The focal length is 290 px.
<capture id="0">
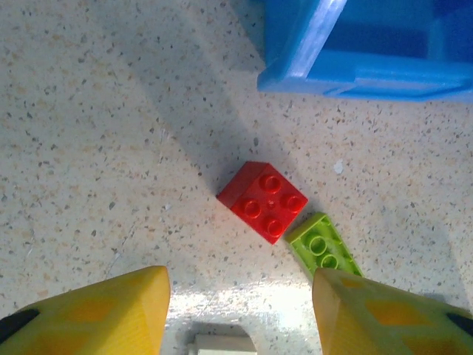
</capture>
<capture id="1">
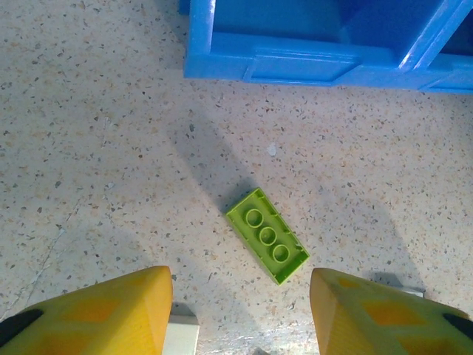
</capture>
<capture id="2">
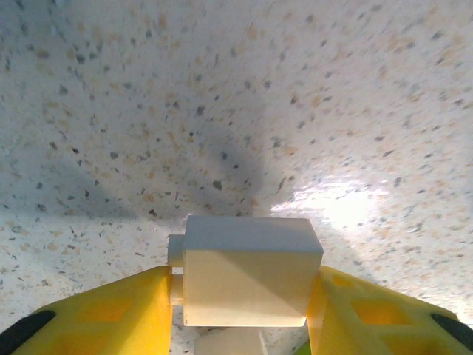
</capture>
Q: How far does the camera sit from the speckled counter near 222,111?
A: The depth is 9.9 centimeters.
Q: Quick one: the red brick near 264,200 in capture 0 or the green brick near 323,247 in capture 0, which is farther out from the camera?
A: The green brick is further.
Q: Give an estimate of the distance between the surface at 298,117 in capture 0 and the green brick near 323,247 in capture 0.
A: Looks like 8.8 centimeters.
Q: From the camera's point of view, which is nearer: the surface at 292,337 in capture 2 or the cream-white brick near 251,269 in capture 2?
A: The cream-white brick near 251,269 in capture 2 is closest.
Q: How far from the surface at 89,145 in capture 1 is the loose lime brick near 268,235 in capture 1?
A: My estimate is 13.6 centimeters.
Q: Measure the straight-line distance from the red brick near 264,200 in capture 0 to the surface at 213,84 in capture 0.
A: Roughly 7.9 centimeters in a straight line.
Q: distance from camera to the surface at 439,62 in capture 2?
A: Close to 9.9 centimeters.
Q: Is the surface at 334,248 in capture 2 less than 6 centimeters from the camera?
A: No
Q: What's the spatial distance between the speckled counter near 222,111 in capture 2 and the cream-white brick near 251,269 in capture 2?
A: I'd say 5.3 centimeters.
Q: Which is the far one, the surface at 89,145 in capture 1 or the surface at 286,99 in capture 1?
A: The surface at 286,99 in capture 1, I'd say.
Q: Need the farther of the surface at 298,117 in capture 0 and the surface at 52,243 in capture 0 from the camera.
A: The surface at 298,117 in capture 0 is deeper.
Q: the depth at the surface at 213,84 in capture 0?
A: That's 17.5 centimeters.
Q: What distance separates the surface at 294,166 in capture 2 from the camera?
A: 10.9 centimeters.
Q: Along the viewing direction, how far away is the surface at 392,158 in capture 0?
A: That's 21.2 centimeters.
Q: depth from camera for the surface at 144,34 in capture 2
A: Its depth is about 8.8 centimeters.
